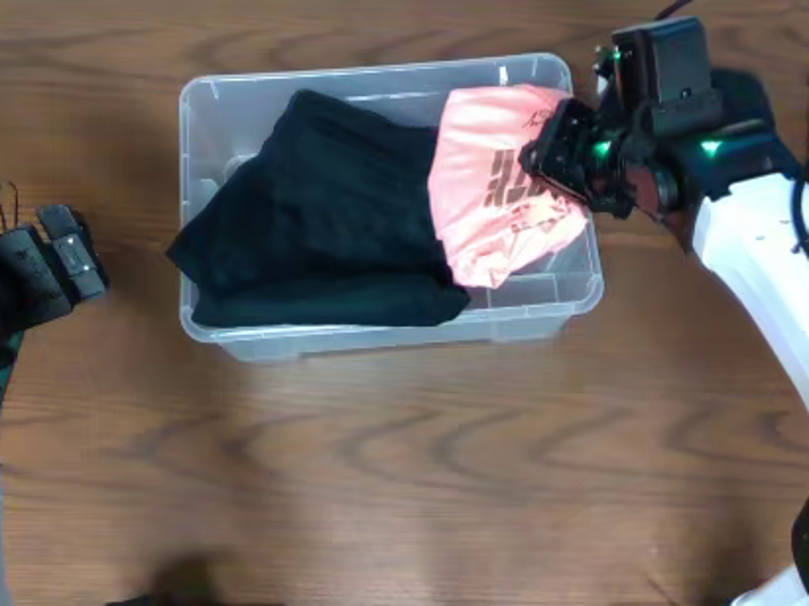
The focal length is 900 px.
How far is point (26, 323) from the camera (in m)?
0.596
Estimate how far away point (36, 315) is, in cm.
59.4
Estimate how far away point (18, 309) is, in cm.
57.8
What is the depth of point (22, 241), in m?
0.572
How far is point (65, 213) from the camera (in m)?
0.594
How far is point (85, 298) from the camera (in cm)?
61.4
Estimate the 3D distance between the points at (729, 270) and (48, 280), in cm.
43.1
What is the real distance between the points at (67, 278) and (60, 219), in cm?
4.0
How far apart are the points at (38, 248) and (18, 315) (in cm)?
4.7
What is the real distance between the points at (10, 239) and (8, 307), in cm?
4.5
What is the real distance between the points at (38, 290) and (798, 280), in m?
0.465
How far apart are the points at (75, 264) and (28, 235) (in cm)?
4.1
